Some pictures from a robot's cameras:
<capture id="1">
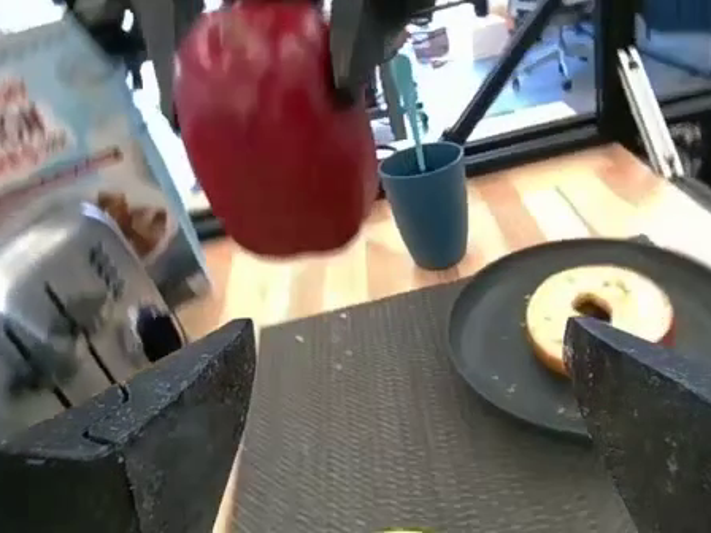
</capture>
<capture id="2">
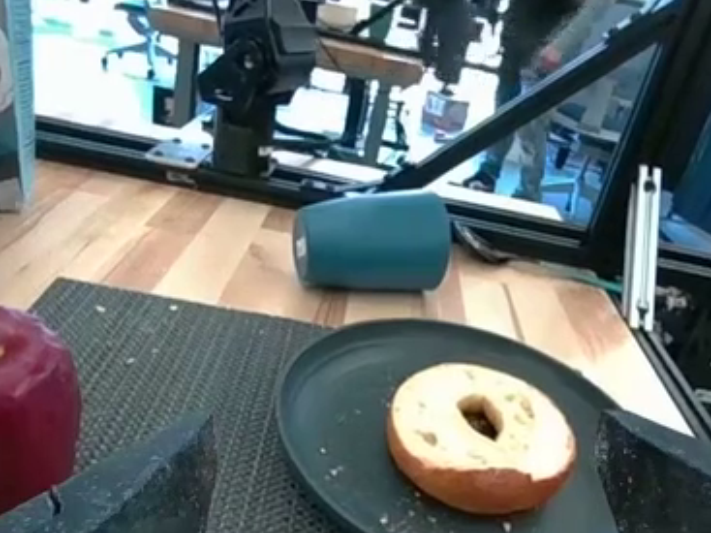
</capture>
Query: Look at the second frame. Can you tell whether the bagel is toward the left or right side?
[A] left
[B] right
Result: B
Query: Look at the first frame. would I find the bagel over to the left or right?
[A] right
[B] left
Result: A
